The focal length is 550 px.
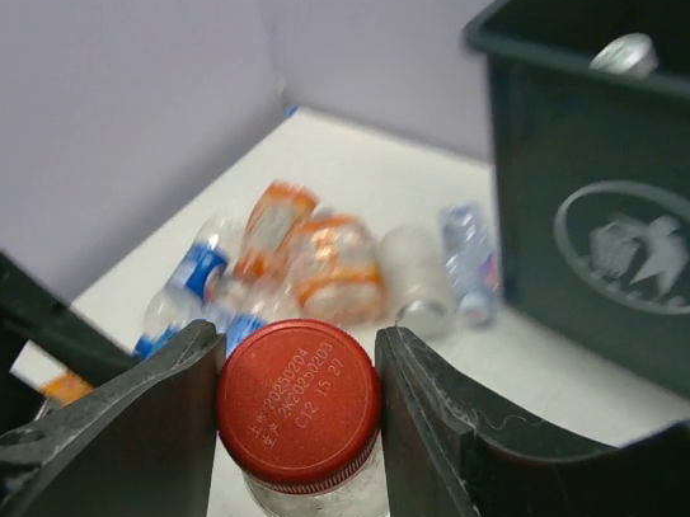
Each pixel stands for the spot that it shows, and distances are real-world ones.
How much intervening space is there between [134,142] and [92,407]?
823 mm

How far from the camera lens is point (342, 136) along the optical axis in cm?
94.3

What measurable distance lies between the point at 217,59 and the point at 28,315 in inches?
29.09

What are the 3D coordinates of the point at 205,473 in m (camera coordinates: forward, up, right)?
(0.118, -0.047, -0.031)

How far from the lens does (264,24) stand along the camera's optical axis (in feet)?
3.08

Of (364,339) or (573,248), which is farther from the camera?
(364,339)

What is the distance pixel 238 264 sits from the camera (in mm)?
739

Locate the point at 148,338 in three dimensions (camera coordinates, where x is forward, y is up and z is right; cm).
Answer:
(66.7, -9.9, -24.4)

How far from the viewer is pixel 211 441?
0.12 metres

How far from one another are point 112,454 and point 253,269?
2.147 feet

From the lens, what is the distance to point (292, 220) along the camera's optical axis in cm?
78.2

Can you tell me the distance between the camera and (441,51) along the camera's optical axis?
75.3 cm

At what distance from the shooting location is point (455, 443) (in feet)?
0.24

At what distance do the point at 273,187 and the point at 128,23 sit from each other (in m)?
0.30

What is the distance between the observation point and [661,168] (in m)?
0.38

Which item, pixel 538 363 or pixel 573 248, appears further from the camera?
pixel 538 363

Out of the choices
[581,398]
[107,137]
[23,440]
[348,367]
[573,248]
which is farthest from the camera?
[107,137]

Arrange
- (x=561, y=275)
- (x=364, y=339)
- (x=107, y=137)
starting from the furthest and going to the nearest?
(x=107, y=137), (x=364, y=339), (x=561, y=275)

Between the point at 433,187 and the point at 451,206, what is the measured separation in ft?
0.28

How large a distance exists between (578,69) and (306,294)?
0.37 metres

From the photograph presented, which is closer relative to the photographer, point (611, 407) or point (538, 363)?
point (611, 407)

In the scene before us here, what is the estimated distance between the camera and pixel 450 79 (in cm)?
77.5

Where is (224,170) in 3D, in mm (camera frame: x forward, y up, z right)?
(992, 159, -220)
